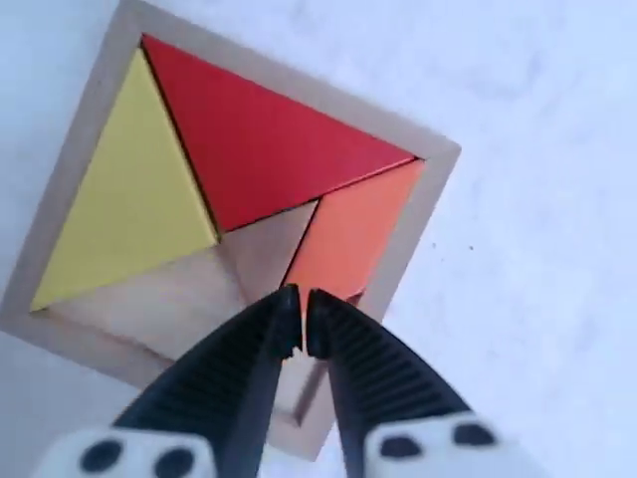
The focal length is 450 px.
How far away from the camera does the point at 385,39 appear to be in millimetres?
166

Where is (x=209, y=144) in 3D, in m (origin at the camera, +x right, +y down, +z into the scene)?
(-0.036, -0.031, 0.158)

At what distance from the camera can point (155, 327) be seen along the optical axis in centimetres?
16.5

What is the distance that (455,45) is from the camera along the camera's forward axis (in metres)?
0.167

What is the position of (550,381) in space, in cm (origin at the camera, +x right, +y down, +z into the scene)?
(9.1, 5.7, 17.3)

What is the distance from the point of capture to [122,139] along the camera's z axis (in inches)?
6.25

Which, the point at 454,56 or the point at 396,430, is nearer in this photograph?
the point at 396,430

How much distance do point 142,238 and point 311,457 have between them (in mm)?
102

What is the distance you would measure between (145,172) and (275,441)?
4.30 inches

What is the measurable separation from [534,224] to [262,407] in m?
0.124

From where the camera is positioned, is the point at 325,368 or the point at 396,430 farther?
the point at 325,368

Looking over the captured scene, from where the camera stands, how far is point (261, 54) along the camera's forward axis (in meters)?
0.164

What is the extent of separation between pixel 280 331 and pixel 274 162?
6.6cm

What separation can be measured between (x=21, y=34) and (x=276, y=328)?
14.4cm

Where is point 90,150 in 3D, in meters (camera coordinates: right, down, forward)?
(-0.078, -0.029, 0.159)

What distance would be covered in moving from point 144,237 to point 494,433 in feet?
0.416

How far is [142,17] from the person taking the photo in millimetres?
160

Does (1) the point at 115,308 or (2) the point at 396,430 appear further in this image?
(1) the point at 115,308

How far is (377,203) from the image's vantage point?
0.161 m

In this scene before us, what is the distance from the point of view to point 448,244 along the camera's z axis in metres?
0.170

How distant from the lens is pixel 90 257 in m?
0.162
